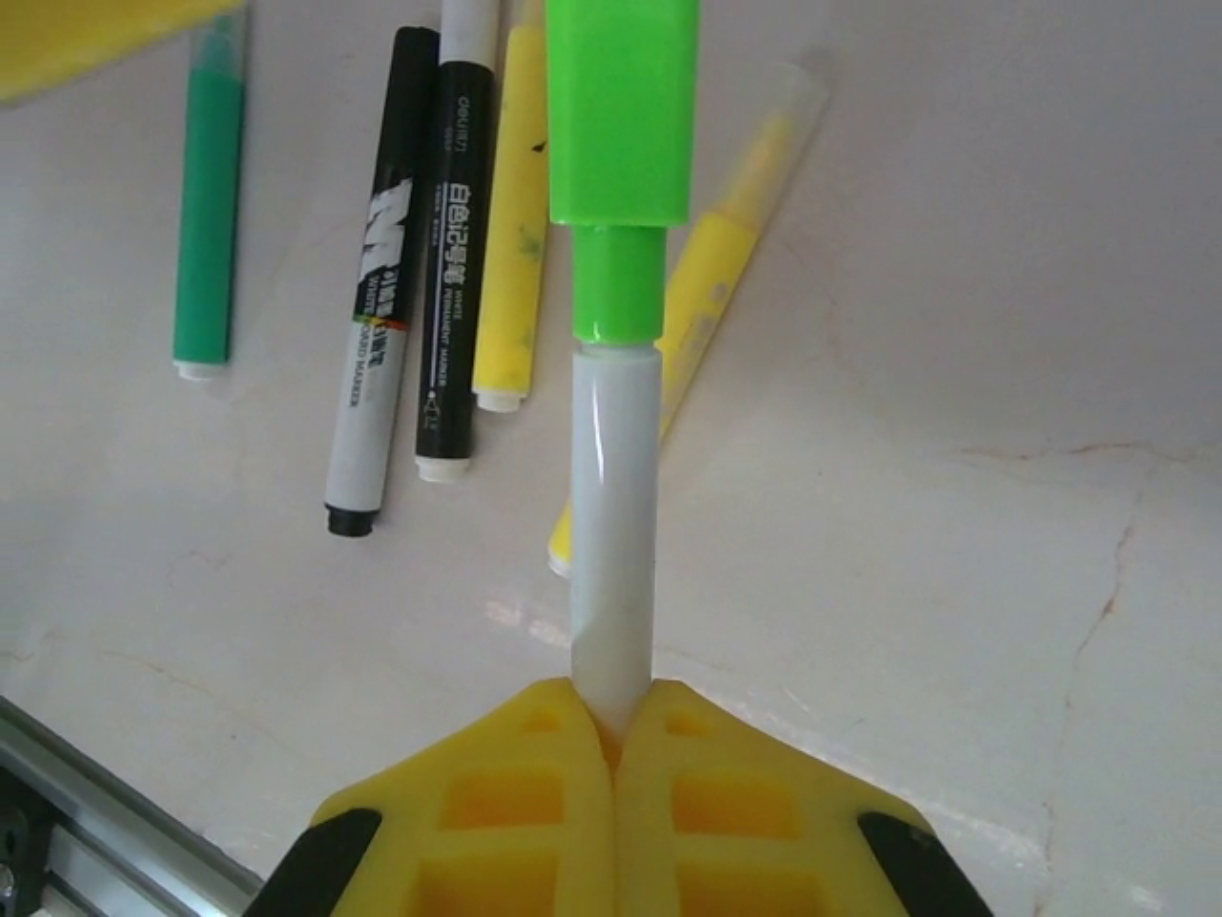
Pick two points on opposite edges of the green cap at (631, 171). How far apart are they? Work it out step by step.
True span ≈ 1.3 cm
Edge pixels: (550, 171), (690, 171)
Span in the image = 690 - 550 = 140 px
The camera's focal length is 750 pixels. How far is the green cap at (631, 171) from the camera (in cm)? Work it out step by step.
Distance = focal length · true span / span in the image = 750 · 1.3 / 140 = 7.0 cm
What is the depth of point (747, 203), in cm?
17.4
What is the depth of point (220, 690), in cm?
26.9
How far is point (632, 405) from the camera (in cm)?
7.7
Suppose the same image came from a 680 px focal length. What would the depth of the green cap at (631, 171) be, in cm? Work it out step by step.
Distance = focal length · true span / span in the image = 680 · 1.3 / 140 = 6.3 cm
